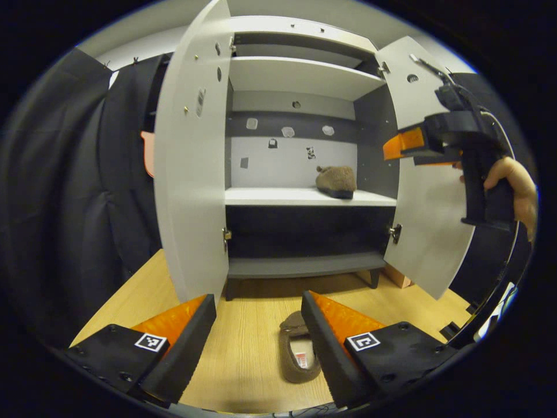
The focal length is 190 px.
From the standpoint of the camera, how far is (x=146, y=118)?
0.694 m

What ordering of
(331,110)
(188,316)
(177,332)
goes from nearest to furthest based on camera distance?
(177,332) < (188,316) < (331,110)

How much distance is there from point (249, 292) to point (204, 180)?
45.5 cm

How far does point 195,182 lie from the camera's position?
0.223m

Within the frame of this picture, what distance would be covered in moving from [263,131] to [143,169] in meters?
0.680

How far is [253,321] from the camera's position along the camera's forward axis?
41.3 centimetres

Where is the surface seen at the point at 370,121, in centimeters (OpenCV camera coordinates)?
(36.2, -37.5, 57.6)

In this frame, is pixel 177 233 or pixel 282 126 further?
pixel 282 126

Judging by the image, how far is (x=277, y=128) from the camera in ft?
2.186

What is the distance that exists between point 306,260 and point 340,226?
295mm

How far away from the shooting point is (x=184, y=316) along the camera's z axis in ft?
0.321

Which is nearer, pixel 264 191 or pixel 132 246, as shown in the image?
pixel 264 191

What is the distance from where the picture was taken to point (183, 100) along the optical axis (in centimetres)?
15.2

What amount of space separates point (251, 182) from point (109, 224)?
81.1 cm

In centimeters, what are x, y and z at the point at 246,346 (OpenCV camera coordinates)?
(-6.3, 36.8, 31.7)

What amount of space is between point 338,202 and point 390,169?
0.259 metres

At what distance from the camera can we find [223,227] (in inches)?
16.44

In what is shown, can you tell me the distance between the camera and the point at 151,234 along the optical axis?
889mm

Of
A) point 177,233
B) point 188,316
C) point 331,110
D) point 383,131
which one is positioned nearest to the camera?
point 188,316

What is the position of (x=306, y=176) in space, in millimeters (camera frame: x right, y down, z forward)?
(113, -149, 731)

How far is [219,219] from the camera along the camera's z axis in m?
0.370

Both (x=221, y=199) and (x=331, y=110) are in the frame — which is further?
(x=331, y=110)

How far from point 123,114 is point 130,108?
57 millimetres
